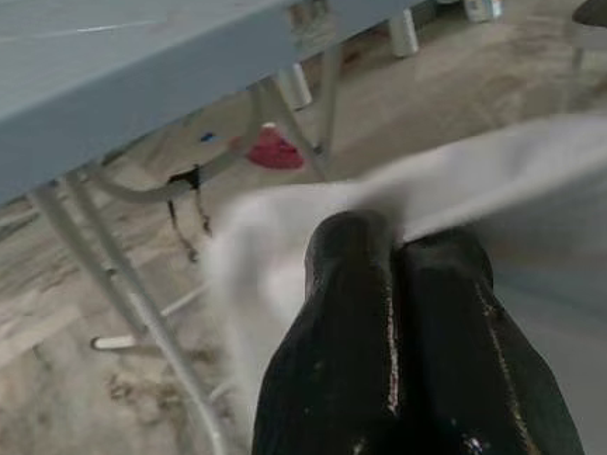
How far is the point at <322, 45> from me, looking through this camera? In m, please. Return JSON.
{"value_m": 0.361}
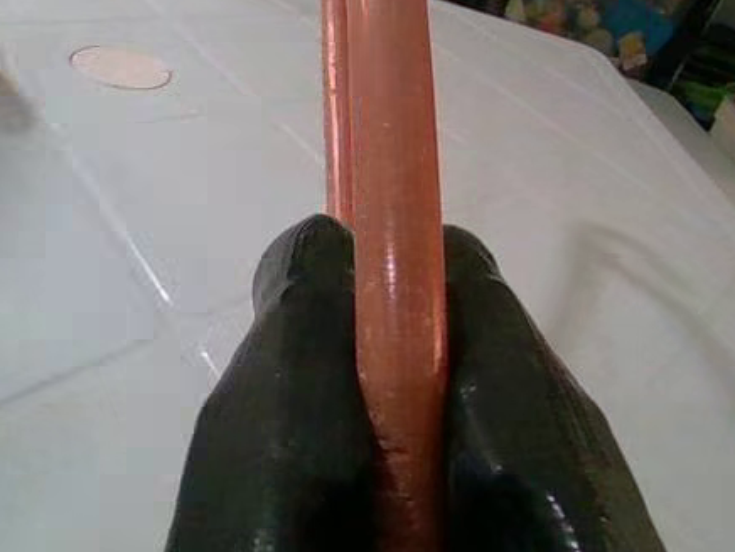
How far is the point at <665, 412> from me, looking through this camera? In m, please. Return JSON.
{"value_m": 0.259}
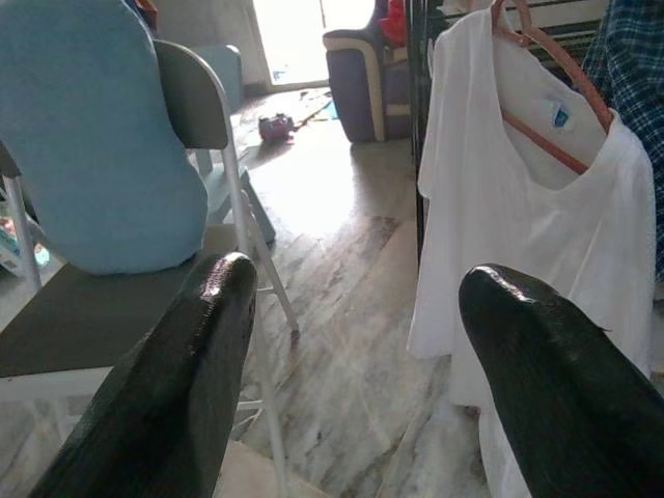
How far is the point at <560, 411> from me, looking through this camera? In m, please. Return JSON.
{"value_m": 0.064}
